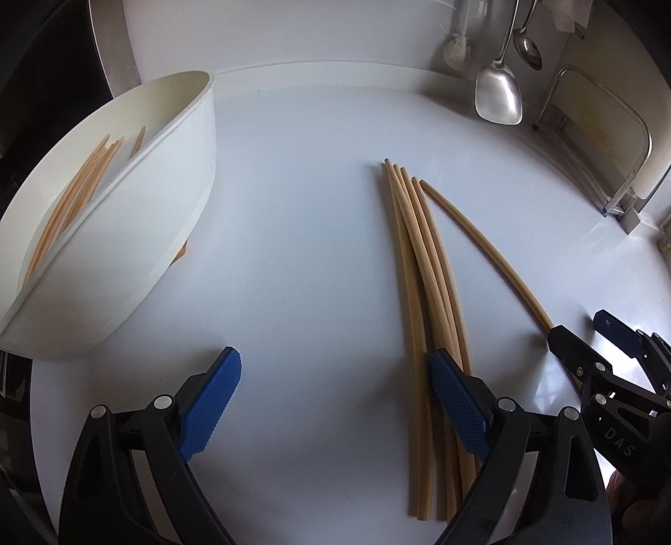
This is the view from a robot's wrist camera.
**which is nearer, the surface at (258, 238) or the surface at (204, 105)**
the surface at (204, 105)

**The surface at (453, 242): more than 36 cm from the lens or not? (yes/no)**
no

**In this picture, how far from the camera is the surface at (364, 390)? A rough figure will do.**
11 cm

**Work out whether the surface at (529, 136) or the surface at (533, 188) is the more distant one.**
the surface at (529, 136)

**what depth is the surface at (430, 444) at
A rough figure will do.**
10 cm

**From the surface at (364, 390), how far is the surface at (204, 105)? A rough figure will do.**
17 cm

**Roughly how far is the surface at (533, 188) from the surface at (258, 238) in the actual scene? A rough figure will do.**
27 cm

